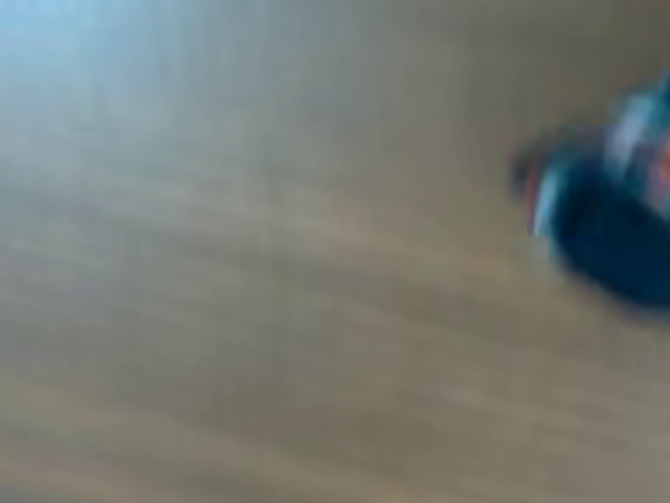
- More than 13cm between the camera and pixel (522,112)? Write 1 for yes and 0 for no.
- 1
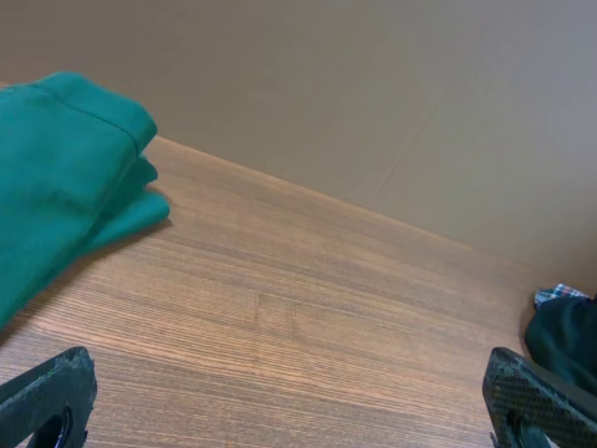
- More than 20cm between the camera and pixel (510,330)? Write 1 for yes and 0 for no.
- 1
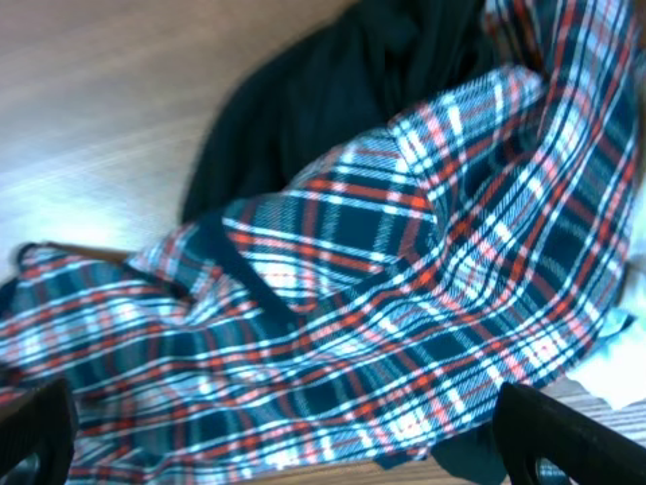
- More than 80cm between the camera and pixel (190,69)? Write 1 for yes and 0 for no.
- 0
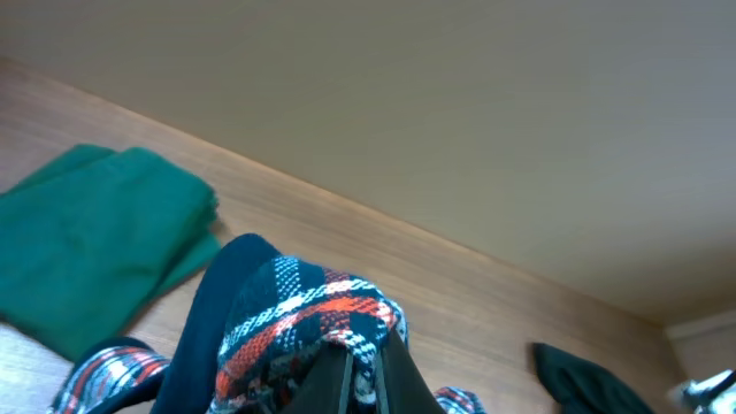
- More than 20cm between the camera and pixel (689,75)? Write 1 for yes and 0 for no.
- 1
